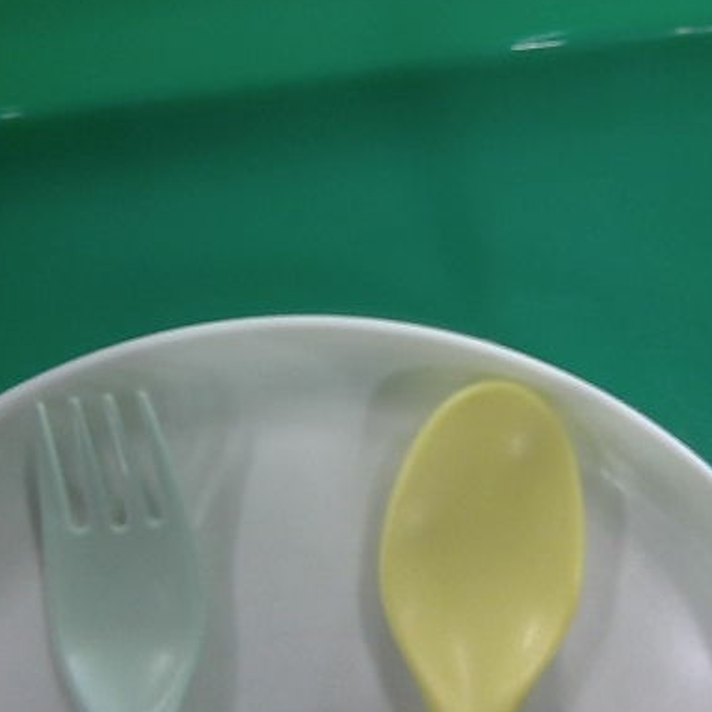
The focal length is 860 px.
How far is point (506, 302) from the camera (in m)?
0.156
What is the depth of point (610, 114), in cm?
15.5
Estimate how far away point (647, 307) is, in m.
0.156
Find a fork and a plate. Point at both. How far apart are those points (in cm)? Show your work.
Fork: at (123, 616), depth ≈ 14.3 cm
Plate: at (302, 409), depth ≈ 14.6 cm
Offset across the image ≈ 4.5 cm
Depth offset = 14.6 - 14.3 = 0.3 cm
Total distance = √(offset across the image² + depth offset²) = √(4.5² + 0.3²) = 4.5 cm
